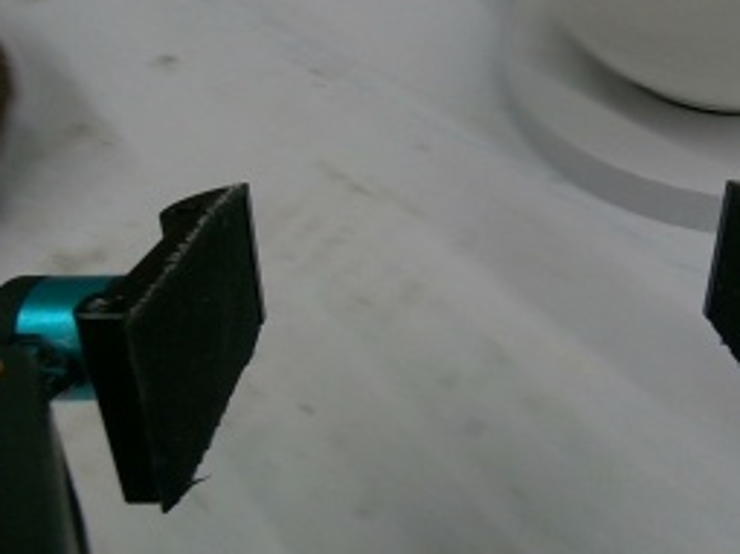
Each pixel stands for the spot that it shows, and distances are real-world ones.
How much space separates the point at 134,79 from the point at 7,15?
0.120 meters

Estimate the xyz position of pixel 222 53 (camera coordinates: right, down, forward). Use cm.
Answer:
(-6.5, -9.9, 28.5)

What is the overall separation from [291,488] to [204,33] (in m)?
0.224

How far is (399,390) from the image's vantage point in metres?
0.167

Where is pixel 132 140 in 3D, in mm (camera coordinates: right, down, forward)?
(-93, -54, 258)

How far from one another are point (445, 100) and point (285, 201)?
72 mm

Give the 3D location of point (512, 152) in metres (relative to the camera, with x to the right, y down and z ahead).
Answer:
(0.049, -0.043, 0.211)

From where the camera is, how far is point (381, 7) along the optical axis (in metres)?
0.283

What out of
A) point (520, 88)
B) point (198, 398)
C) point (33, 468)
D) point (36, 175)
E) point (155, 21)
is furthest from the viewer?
point (155, 21)

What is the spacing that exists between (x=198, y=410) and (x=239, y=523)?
3.04 inches

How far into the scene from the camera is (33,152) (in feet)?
0.870

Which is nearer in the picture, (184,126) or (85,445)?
(85,445)

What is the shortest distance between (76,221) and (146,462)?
0.179 m

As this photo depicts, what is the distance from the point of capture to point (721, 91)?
0.160 m

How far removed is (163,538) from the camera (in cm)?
15.7

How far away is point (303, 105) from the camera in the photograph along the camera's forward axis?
250mm

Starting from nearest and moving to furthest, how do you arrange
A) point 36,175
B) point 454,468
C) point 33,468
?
point 33,468
point 454,468
point 36,175

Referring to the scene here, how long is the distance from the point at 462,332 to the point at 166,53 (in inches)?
8.04

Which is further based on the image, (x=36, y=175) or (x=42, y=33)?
(x=42, y=33)

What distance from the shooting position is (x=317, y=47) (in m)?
0.273

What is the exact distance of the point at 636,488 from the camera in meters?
0.139

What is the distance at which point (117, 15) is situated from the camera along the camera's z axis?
326mm

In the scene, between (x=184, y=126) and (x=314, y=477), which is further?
(x=184, y=126)
